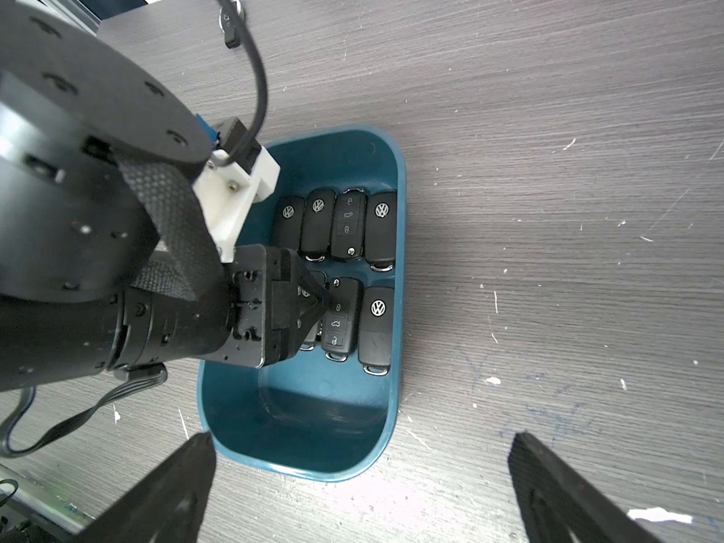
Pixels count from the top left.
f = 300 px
Give the depth of the spot at pixel x=136, y=375 relative to the camera. A rough figure will do.
=> 6 inches
How much is the distance from the spot at pixel x=438, y=58 to the spot at pixel x=581, y=318? A rough figure will do.
=> 11 inches
Depth to the spot at pixel x=307, y=500, please. A rough figure will do.
=> 10 inches
What distance is the spot at pixel x=459, y=507 from the camera at? A rough figure will do.
=> 9 inches
I'd like to know which is nearer the camera: the spot at pixel x=184, y=243 or the spot at pixel x=581, y=318.
=> the spot at pixel x=184, y=243
What's the camera's distance to the spot at pixel x=212, y=454? A rough figure will do.
=> 4 inches
